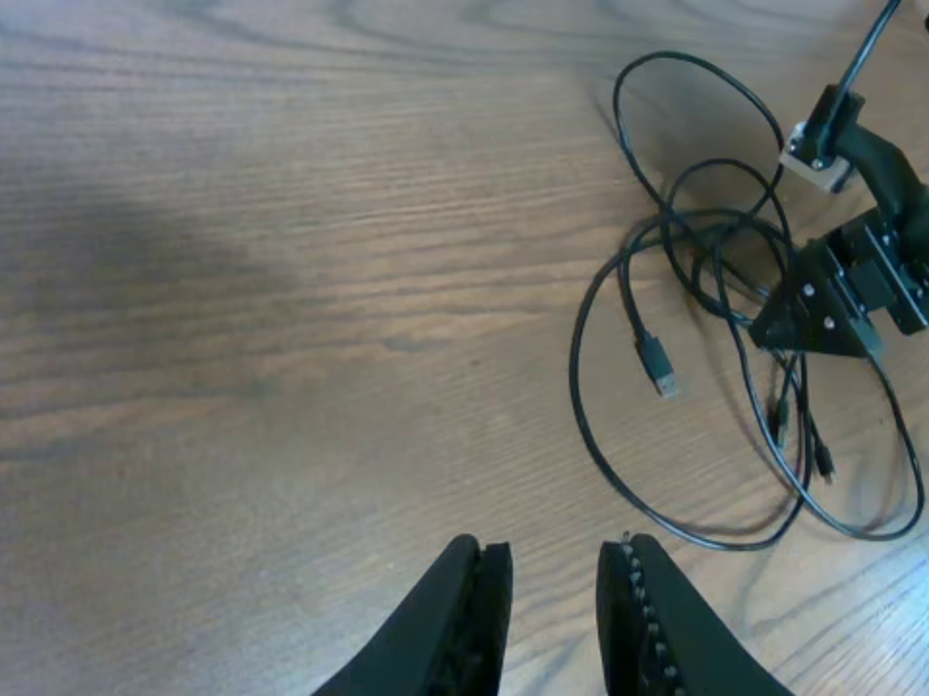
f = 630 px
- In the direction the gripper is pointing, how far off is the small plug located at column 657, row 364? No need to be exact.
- about 30 cm
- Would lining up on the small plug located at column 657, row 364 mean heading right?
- yes
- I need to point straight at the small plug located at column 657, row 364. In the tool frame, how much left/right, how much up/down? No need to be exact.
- 7 cm to the right; 12 cm down
